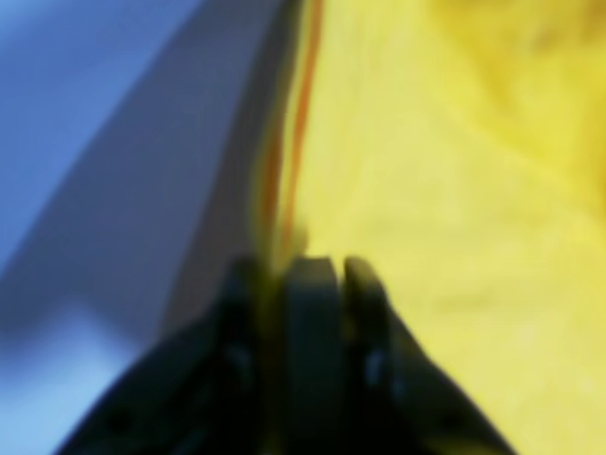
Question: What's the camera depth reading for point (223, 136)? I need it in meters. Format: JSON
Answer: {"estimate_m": 0.148}

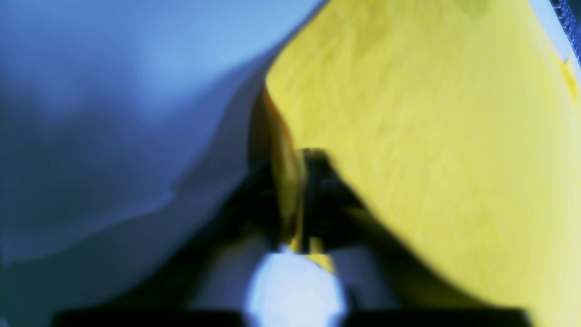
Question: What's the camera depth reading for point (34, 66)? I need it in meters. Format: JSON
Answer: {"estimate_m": 0.074}

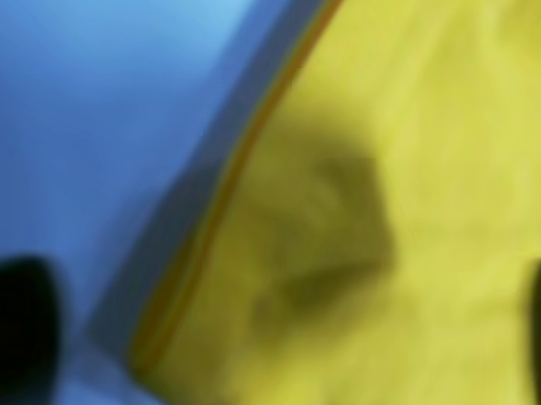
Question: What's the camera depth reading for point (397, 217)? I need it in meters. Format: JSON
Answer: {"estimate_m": 0.143}

